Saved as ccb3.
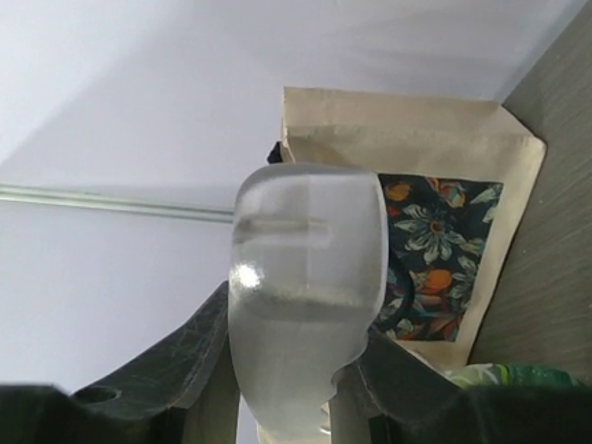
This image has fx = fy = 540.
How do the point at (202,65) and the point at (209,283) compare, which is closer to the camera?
Between the point at (202,65) and the point at (209,283), the lens is nearest to the point at (202,65).

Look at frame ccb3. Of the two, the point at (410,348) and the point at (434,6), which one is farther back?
Of the point at (410,348) and the point at (434,6), the more distant from the viewpoint is the point at (410,348).

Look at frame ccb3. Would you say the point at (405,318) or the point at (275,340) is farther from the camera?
Of the point at (405,318) and the point at (275,340), the more distant from the viewpoint is the point at (405,318).

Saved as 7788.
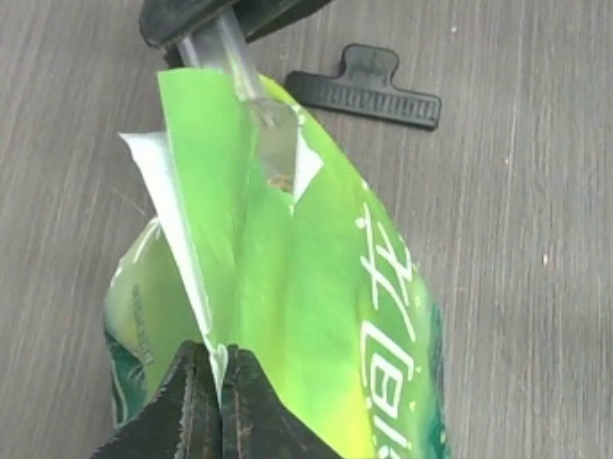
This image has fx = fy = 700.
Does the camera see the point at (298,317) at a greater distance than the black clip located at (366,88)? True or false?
false

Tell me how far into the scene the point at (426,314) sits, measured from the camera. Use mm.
From where the picture was taken, the point at (426,314) is about 272 millimetres away.

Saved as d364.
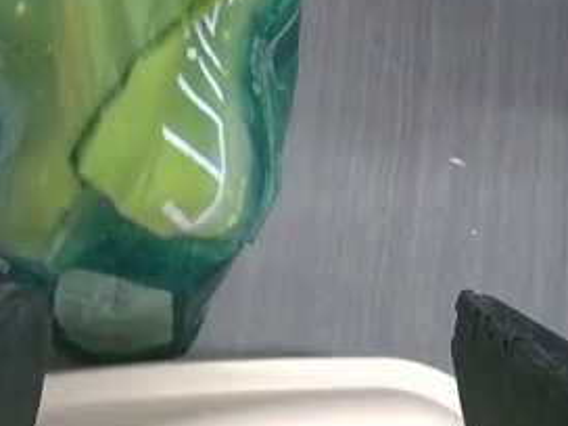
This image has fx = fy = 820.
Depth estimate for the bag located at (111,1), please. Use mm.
The distance between the lens and the bag located at (111,1) is 180 millimetres.

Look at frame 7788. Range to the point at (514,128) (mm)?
The image puts the point at (514,128) at a depth of 475 millimetres.

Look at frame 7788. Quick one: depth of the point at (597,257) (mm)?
The range from the camera to the point at (597,257) is 448 millimetres.

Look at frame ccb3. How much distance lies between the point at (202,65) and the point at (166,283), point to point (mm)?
Between the point at (202,65) and the point at (166,283), the distance is 593 millimetres.

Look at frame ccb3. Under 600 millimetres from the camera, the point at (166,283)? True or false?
false

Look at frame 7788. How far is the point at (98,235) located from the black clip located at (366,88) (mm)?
Straight-line distance, the point at (98,235) to the black clip located at (366,88): 196 millimetres.

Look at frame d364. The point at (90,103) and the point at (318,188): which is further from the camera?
Between the point at (318,188) and the point at (90,103), the one that lies farther from the camera is the point at (318,188).

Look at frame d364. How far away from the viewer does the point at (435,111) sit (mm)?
The estimated depth of the point at (435,111) from the camera is 450 millimetres.

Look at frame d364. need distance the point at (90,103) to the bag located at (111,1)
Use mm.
The direct distance between the point at (90,103) and the bag located at (111,1) works out to 23 millimetres.

